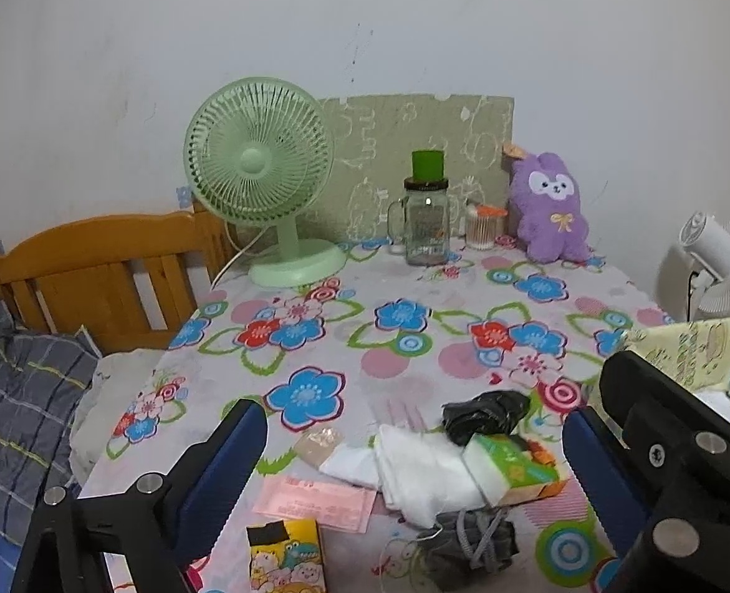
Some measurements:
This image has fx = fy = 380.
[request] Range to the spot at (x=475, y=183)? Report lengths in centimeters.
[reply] 70.1 centimeters.
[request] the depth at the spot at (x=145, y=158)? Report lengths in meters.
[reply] The spot at (x=145, y=158) sits about 0.681 meters away.
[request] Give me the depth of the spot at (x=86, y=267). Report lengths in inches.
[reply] Somewhere near 30.2 inches.
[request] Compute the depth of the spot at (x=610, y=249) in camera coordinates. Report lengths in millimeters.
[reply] Roughly 744 millimeters from the viewpoint.
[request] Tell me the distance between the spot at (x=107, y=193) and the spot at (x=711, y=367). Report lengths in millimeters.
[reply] I get 1083 millimeters.
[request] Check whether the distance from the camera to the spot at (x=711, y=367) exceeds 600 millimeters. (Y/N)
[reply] N
